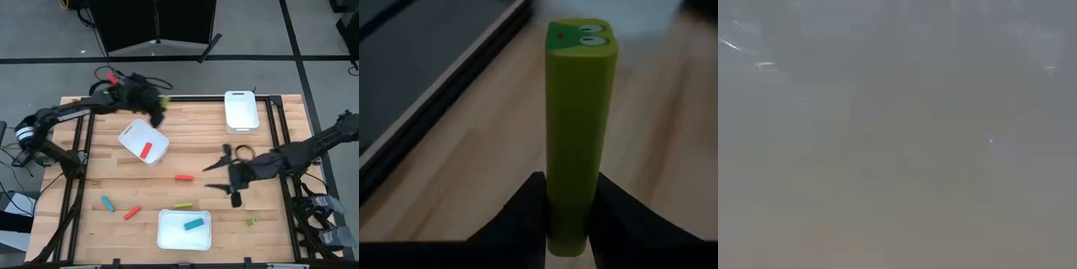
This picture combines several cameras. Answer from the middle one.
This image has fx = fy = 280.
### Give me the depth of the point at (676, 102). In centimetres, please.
40.7 cm

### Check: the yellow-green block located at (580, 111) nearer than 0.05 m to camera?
no

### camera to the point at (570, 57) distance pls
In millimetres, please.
61 mm

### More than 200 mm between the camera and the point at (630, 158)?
yes

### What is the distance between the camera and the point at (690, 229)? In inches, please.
12.6 in

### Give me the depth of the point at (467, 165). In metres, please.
0.323 m

